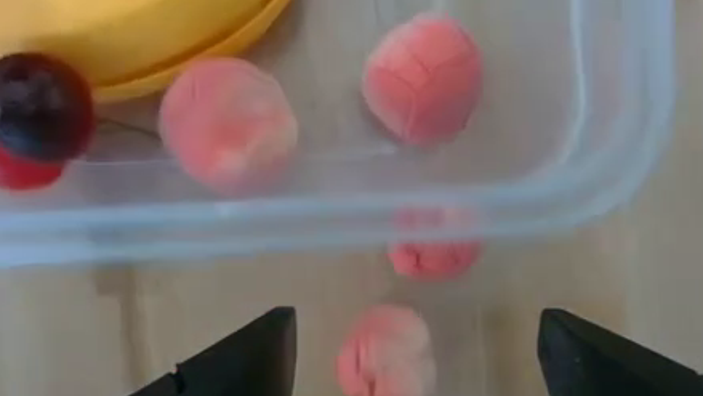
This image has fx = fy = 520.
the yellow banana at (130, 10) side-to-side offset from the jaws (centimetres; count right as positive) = -6
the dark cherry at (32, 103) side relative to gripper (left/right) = left
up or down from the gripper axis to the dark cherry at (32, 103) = up
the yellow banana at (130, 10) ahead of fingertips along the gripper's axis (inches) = 1
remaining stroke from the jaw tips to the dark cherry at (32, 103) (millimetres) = 14
